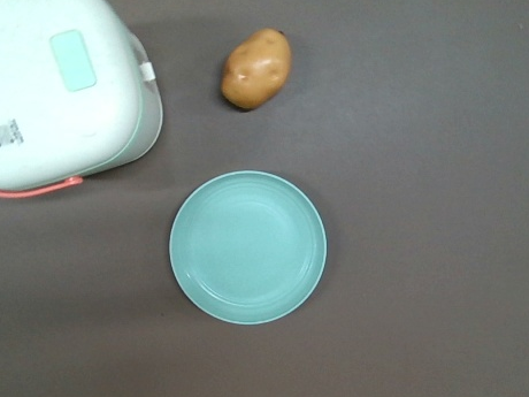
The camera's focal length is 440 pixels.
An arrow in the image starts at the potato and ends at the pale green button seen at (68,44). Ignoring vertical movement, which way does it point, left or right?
left
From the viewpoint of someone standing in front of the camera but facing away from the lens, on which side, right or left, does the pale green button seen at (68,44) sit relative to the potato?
left
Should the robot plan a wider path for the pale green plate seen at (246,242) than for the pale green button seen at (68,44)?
yes
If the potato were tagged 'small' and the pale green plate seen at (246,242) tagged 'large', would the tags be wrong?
no
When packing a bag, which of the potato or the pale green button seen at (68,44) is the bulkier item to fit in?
the potato
